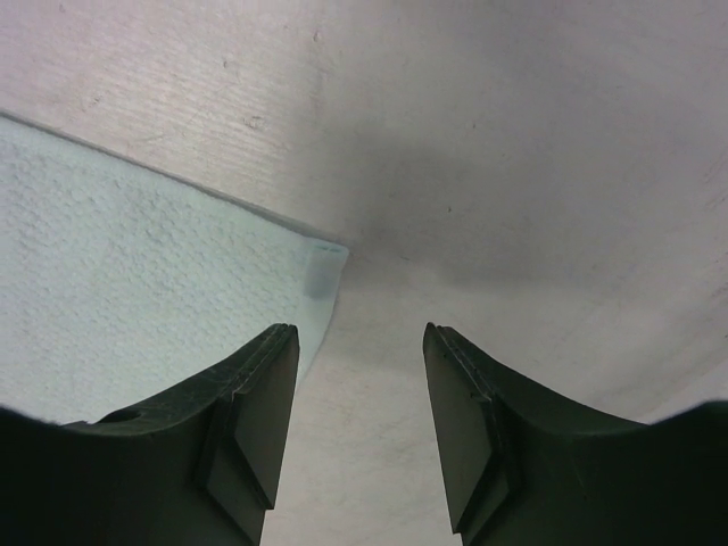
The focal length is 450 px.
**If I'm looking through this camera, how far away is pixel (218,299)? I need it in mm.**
~174 millimetres.

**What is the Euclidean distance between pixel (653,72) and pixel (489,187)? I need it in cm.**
~5.2 centimetres.

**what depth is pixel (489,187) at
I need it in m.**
~0.142 metres.

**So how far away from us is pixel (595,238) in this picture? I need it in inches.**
~6.0 inches.

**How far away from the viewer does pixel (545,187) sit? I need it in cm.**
~14.1 centimetres.

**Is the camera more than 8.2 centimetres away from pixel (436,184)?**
Yes.

